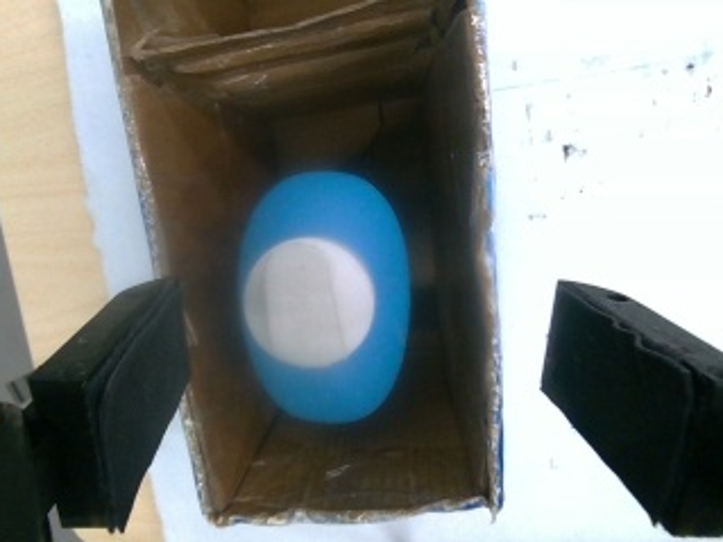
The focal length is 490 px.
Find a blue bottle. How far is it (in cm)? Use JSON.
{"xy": [322, 298], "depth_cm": 11.4}
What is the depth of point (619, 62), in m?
0.271
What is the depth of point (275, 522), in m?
0.169
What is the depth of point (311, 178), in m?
0.140
